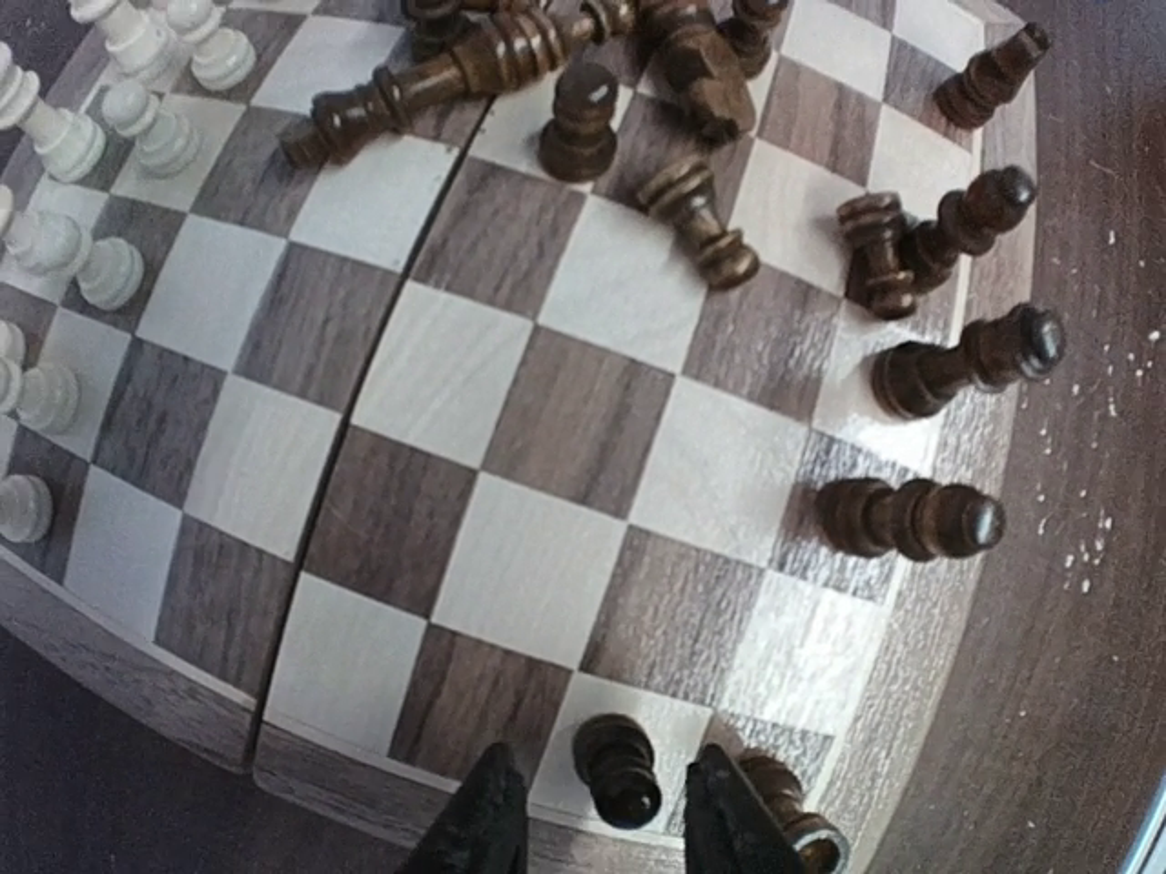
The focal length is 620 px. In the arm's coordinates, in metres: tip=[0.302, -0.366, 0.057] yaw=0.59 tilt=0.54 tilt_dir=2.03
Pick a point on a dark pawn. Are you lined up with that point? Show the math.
Dark pawn: pixel (613, 747)
Spot straight below the gripper: (606, 772)
Gap right in the picture ~ 0.002 m
Gap up in the picture ~ 0.001 m
Picture right, in the arm's axes = (cos(yaw), sin(yaw)) = (cos(0.59), sin(0.59)) = (0.831, 0.556)
Picture up, in the arm's axes = (-sin(yaw), cos(yaw)) = (-0.556, 0.831)
Move = gap right * picture right + gap up * picture up = 0.002 * (0.831, 0.556) + 0.001 * (-0.556, 0.831) = (0.001, 0.002) m
Goal = tip + move = (0.302, -0.366) + (0.001, 0.002) = (0.303, -0.364) m
Length of the move = sqrt(0.001**2 + 0.002**2) = 0.002 m
Lined up (within 0.02 m)? 0.002 < 0.02, so yes
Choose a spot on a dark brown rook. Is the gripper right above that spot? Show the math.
Dark brown rook: pixel (993, 77)
Spot straight below the gripper: (606, 772)
Gap right in the picture ~ 0.097 m
Gap up in the picture ~ 0.149 m
Picture right, in the arm's axes = (cos(yaw), sin(yaw)) = (cos(0.59), sin(0.59)) = (0.831, 0.556)
Picture up, in the arm's axes = (-sin(yaw), cos(yaw)) = (-0.556, 0.831)
Move = gap right * picture right + gap up * picture up = 0.097 * (0.831, 0.556) + 0.149 * (-0.556, 0.831) = (-0.002, 0.178) m
Goal = tip + move = (0.302, -0.366) + (-0.002, 0.178) = (0.300, -0.188) m
Length of the move = sqrt((-0.002)**2 + 0.178**2) = 0.178 m
Lined up (within 0.02 m)? 0.178 >= 0.02, so no
